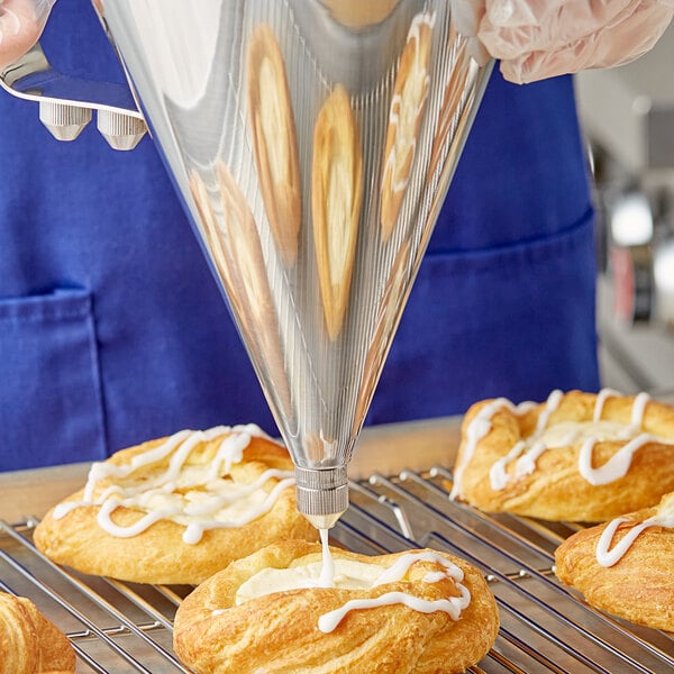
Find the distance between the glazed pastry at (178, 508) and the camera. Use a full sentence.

In camera coordinates, the glazed pastry at (178, 508) has a depth of 735 mm.

